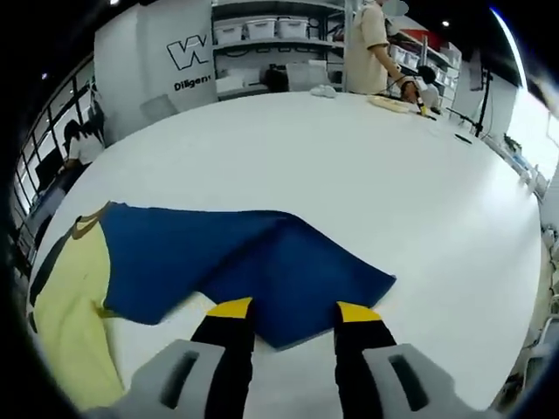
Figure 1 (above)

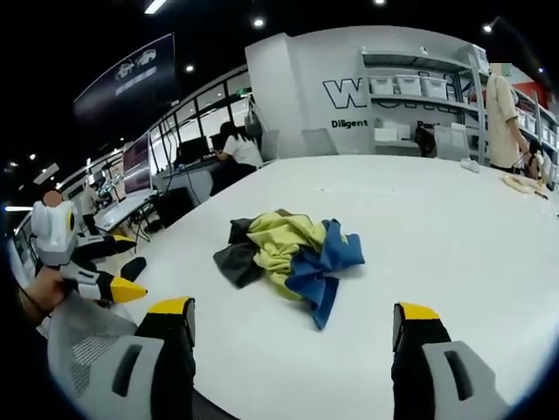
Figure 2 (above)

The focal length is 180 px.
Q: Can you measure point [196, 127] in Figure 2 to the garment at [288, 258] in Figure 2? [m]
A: 4.759 metres
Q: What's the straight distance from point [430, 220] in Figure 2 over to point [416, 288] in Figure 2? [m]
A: About 0.210 metres.
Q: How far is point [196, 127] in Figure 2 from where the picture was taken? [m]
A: Looks like 3.732 metres.
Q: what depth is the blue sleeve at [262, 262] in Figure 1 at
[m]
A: Roughly 0.143 metres.
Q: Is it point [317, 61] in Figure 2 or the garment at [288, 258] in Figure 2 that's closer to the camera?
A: the garment at [288, 258] in Figure 2
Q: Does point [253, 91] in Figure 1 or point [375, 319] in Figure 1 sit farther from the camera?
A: I think point [253, 91] in Figure 1.
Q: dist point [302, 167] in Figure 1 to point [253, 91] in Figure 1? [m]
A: Estimated: 1.847 metres.
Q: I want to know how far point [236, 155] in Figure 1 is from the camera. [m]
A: It's about 0.283 metres away.
